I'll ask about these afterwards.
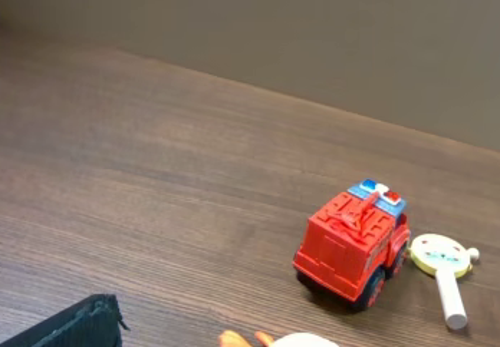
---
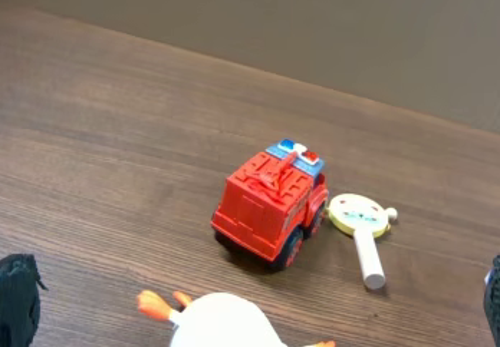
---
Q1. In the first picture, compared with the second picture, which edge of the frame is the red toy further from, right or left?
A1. left

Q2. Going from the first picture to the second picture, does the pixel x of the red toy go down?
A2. yes

